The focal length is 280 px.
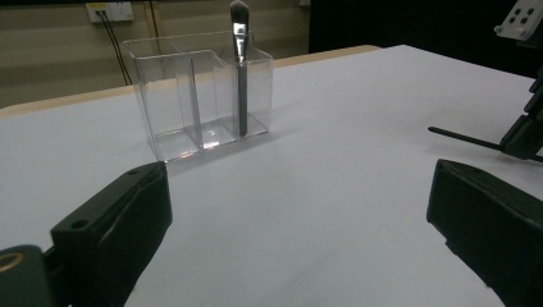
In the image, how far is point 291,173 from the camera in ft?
0.864

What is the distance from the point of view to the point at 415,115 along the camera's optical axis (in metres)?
0.370

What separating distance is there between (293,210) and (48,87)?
1.396m

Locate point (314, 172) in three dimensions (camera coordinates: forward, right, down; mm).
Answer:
(266, 40, 18)

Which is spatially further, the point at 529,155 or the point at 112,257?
the point at 529,155

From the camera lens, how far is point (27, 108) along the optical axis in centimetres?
42.2

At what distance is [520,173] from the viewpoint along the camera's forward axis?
27.5 cm

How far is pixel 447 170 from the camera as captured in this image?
82mm

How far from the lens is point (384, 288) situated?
0.174 meters

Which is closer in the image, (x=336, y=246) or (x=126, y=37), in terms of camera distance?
(x=336, y=246)

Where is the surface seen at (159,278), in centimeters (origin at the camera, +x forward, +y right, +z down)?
(17.4, -7.1, 7.9)

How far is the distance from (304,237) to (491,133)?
0.293 metres

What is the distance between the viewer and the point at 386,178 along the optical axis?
0.861ft

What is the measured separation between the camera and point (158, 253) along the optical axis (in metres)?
0.188

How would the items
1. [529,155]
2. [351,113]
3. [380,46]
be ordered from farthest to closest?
[380,46], [351,113], [529,155]

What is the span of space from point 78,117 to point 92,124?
0.032m

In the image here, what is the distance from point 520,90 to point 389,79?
209mm

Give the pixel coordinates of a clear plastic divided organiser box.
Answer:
[192, 96]
